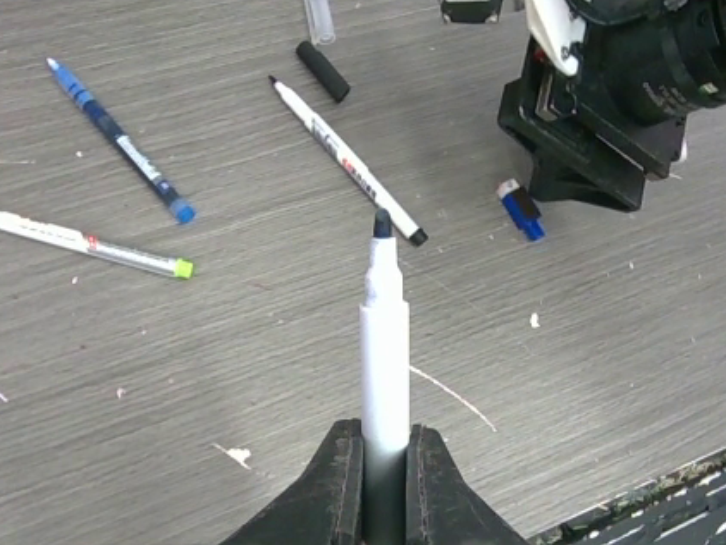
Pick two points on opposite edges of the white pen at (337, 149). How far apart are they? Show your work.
True size ≈ 13.4 cm
Edge pixels: (271, 76), (422, 243)
Apparent size = √((422 - 271)² + (243 - 76)²) = 225 px
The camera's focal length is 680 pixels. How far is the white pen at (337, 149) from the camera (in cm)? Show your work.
Distance = focal length · true size / apparent size = 680 · 13.4 / 225 = 40.5 cm
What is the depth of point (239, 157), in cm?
38.8
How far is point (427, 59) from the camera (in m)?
0.43
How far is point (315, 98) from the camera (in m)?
0.41
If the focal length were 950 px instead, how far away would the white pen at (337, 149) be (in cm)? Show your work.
Distance = focal length · true size / apparent size = 950 · 13.4 / 225 = 56.6 cm
